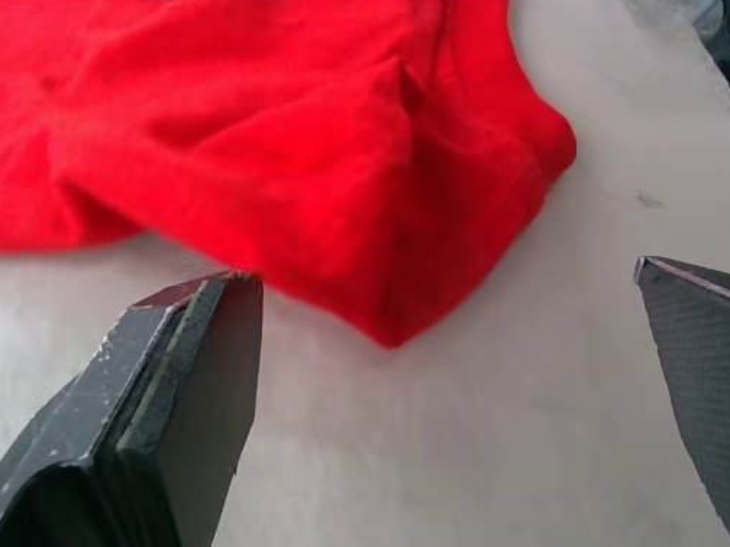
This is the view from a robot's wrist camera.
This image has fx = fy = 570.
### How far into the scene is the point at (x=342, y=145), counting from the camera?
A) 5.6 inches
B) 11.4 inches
A

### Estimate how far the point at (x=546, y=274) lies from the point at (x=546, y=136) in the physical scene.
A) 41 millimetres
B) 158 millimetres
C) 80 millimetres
A

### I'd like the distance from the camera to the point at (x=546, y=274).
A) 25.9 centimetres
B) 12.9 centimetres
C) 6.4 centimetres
B

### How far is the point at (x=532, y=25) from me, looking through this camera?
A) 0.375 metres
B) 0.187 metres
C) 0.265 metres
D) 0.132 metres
B

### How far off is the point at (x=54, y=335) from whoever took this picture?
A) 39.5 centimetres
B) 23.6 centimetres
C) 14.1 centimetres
C

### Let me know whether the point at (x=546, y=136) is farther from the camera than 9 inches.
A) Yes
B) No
B

